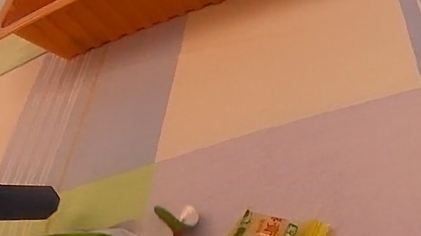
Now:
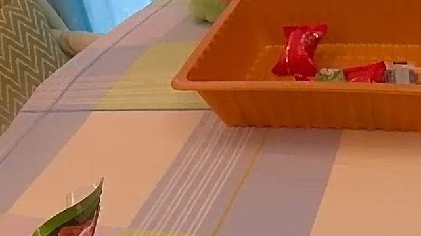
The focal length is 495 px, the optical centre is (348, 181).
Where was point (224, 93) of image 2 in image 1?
[41, 21]
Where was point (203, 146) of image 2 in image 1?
[46, 92]
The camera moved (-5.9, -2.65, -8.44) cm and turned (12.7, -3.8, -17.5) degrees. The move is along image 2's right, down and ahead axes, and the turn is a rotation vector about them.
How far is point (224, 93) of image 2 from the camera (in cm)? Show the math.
Same point in image 1: (41, 21)
Lens distortion: too large to triangulate
Estimated depth ≈ 41.8 cm
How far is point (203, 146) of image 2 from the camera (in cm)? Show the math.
Same point in image 1: (46, 92)
Lens distortion: too large to triangulate
Estimated depth ≈ 44.2 cm
